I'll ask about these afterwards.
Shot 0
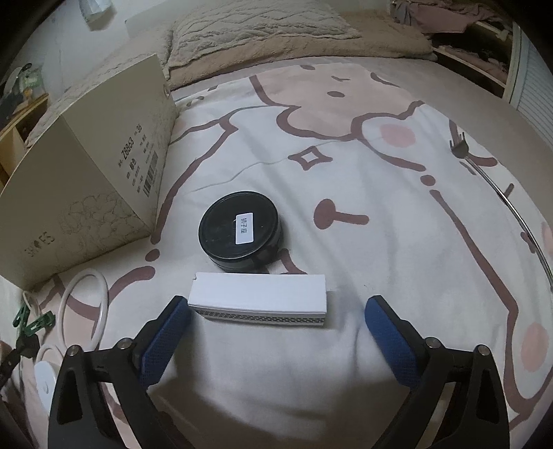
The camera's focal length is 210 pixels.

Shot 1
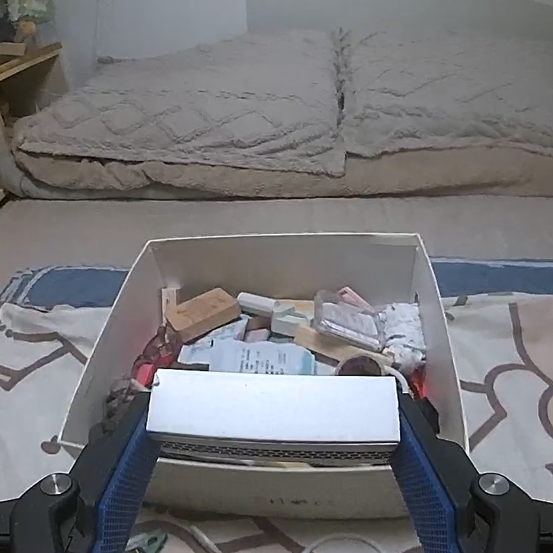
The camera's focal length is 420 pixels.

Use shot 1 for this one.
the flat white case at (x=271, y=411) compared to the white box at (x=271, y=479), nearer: The flat white case
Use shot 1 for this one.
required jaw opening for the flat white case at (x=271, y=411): 0.022 m
